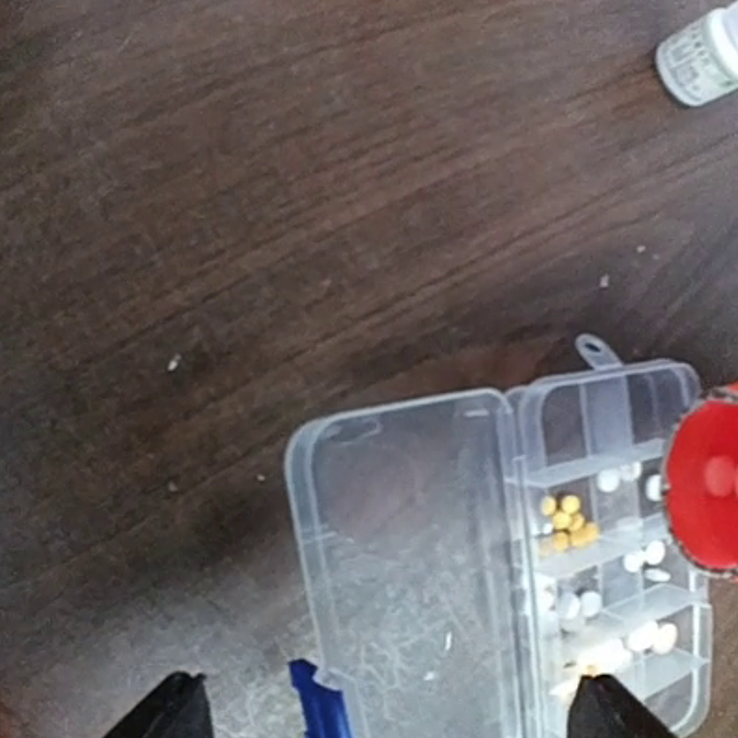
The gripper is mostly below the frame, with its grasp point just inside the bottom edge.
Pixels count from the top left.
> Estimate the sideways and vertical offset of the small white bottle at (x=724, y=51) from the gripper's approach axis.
11.6 centimetres to the right, then 12.1 centimetres up
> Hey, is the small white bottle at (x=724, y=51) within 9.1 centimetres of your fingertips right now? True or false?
false
